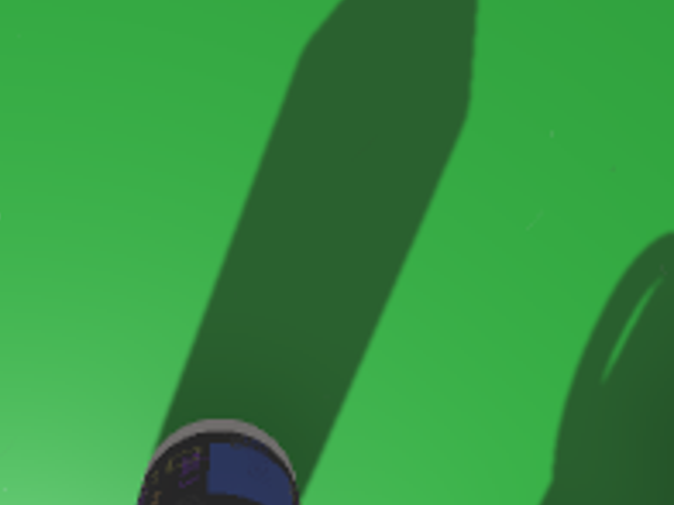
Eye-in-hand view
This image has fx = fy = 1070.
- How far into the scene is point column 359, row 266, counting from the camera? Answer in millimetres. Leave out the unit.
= 374
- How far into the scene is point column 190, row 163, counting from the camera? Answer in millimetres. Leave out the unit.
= 364
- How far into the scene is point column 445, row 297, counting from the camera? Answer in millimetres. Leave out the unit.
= 379
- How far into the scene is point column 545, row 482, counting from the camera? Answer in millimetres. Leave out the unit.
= 390
